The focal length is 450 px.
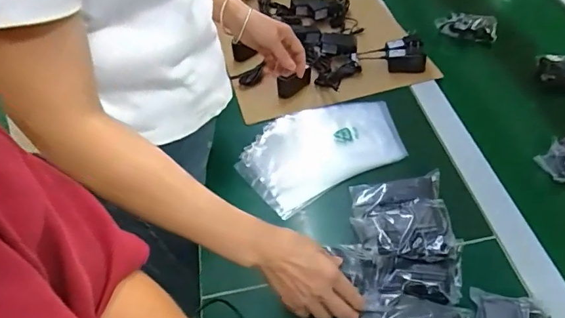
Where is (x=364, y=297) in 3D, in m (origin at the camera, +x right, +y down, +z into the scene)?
(0.096, 0.161, 0.517)

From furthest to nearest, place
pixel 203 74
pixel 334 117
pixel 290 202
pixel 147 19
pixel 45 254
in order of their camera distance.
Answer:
pixel 334 117 → pixel 290 202 → pixel 203 74 → pixel 147 19 → pixel 45 254

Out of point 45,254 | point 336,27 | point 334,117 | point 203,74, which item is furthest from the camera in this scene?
point 336,27

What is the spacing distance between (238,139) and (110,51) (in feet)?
1.015

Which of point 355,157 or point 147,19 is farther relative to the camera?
point 355,157

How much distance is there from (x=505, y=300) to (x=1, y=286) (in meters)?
0.481

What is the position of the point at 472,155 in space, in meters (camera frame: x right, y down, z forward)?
(0.324, -0.007, 0.741)

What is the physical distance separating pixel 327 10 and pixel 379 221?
23.06 inches

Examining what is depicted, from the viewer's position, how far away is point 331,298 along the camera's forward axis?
0.482 meters

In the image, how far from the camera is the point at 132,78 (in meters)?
0.522

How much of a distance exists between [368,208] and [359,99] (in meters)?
0.256

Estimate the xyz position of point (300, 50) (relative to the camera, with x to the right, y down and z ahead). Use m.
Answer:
(0.030, -0.176, 0.722)

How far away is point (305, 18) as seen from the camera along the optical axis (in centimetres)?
101.3

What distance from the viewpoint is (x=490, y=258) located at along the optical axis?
603 millimetres

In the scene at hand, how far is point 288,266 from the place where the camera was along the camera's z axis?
18.71 inches

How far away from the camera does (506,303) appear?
1.594ft

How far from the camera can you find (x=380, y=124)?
0.752 m

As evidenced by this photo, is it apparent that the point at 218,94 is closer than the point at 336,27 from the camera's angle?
Yes

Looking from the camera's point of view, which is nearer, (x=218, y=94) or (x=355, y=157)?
(x=218, y=94)

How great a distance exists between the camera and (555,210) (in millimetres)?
932

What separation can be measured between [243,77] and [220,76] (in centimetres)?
22.8

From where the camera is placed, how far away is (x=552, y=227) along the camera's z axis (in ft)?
3.126

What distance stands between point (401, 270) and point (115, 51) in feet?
1.367
